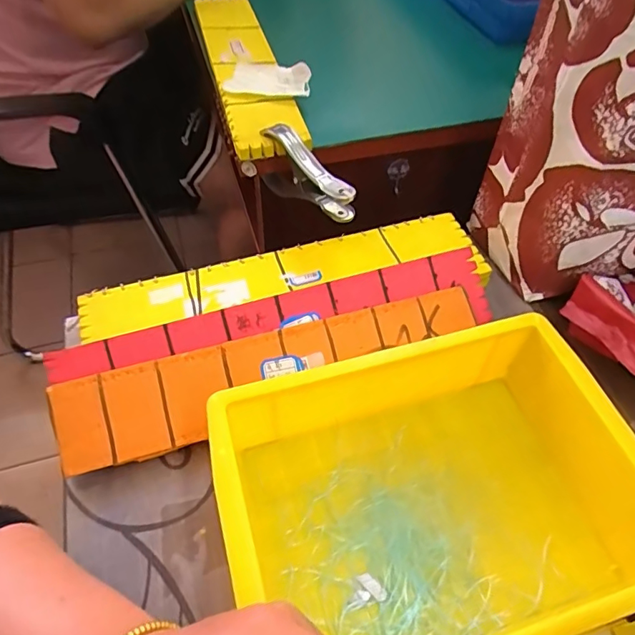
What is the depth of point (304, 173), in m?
0.446
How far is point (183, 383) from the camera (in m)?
0.381
